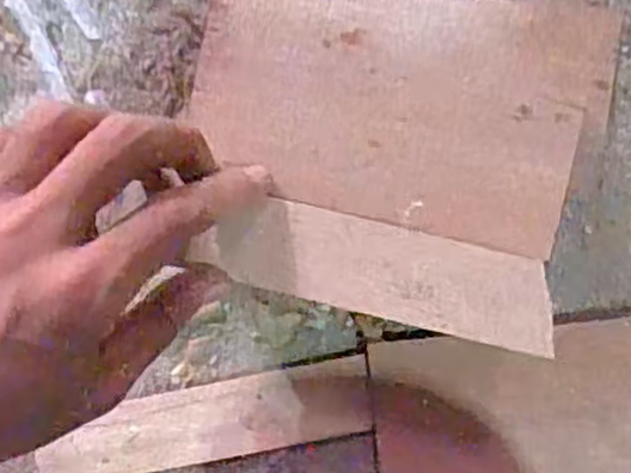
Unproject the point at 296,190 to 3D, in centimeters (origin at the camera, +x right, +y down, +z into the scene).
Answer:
(-0.7, -1.7, 31.2)

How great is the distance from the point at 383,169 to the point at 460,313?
0.062 metres

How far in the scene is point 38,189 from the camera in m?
0.254

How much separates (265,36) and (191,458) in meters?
0.198

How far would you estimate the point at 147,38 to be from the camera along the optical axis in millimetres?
416

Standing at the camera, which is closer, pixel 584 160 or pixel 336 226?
pixel 336 226

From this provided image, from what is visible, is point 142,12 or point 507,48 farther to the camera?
point 142,12

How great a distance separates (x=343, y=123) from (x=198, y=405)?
0.158m

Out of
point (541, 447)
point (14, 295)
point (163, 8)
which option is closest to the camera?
point (14, 295)

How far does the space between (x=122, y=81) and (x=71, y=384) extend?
0.647ft

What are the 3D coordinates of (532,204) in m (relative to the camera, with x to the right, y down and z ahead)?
(0.080, -0.012, 0.299)

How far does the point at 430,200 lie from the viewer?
0.307 meters

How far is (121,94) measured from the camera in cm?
41.5

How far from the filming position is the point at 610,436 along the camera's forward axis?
0.368 metres

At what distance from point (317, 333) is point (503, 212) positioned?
0.411ft

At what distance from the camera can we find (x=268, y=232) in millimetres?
311

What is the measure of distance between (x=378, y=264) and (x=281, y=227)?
39 mm

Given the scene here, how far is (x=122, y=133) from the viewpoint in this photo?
10.47 inches

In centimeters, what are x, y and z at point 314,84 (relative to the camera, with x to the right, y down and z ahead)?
(0.0, -5.7, 31.5)

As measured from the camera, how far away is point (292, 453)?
38.4 cm

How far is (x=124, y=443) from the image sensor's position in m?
0.389

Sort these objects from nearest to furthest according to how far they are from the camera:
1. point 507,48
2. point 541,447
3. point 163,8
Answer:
1. point 507,48
2. point 541,447
3. point 163,8

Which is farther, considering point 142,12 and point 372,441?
point 142,12
